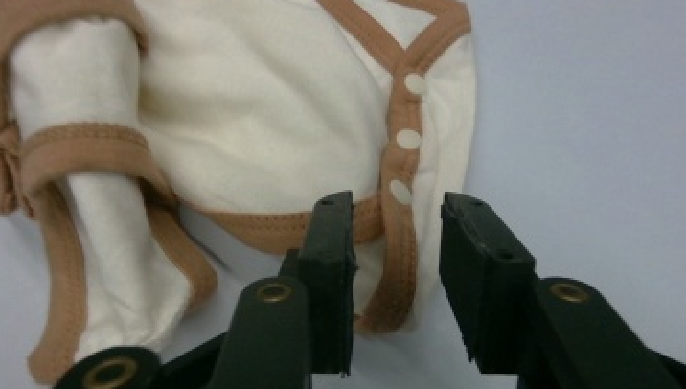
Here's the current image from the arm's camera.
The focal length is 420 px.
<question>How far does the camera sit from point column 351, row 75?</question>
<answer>Approximately 0.144m.</answer>
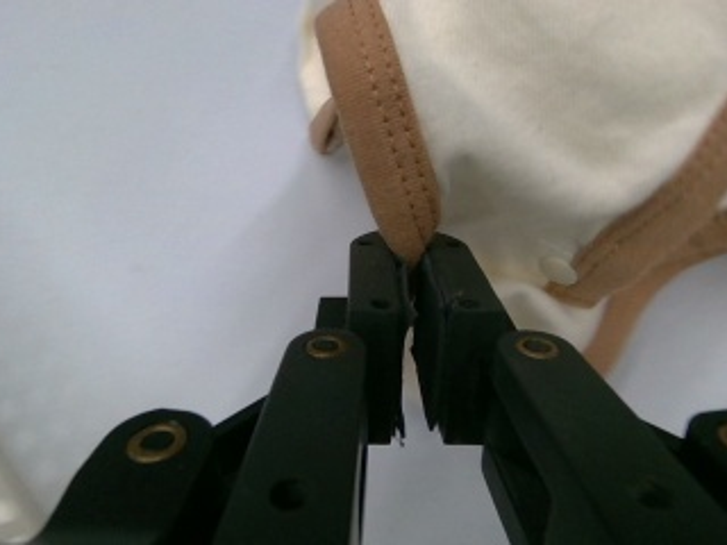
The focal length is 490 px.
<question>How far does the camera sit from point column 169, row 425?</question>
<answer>Approximately 0.062m.</answer>
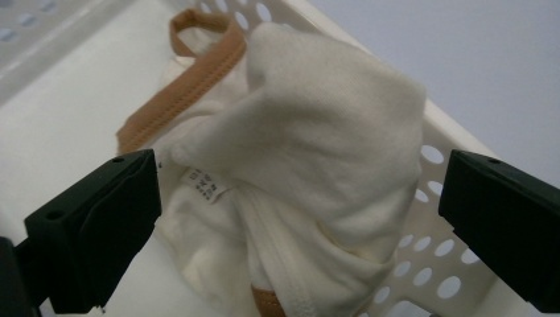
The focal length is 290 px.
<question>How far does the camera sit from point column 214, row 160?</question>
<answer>Approximately 0.102m.</answer>
